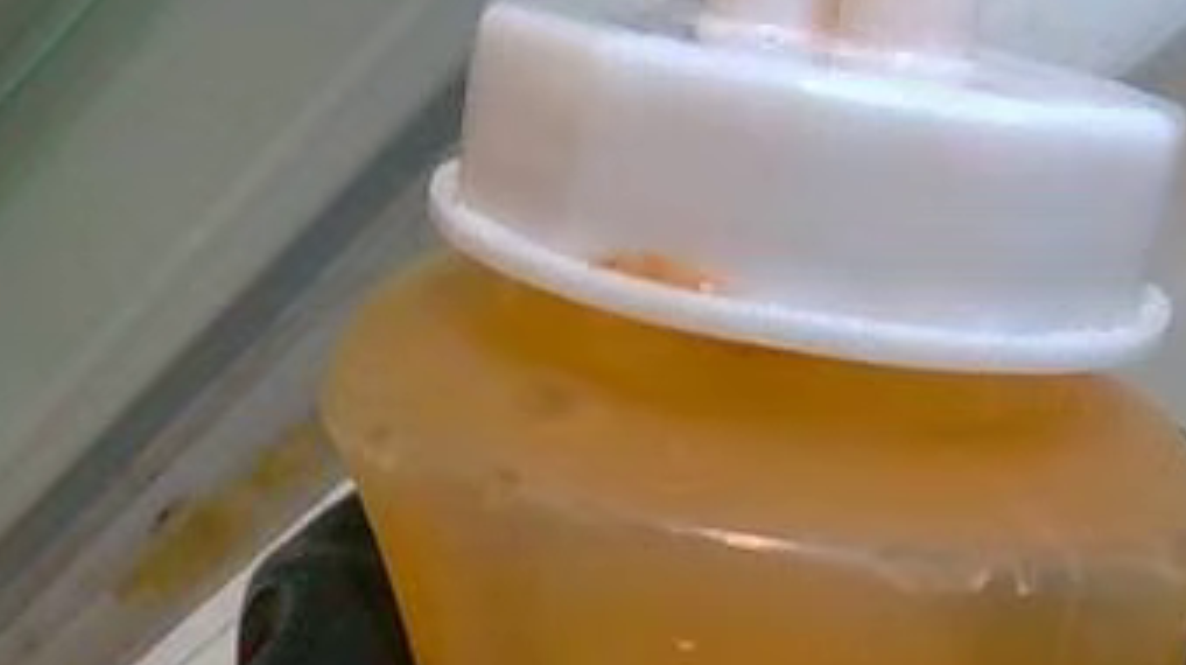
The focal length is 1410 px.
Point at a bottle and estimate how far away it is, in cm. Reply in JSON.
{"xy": [802, 568], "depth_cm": 5.9}
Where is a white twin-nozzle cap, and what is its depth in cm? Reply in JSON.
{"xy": [788, 159], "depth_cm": 5.8}
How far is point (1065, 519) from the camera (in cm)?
6.2
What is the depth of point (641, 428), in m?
0.061
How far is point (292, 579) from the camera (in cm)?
6.9
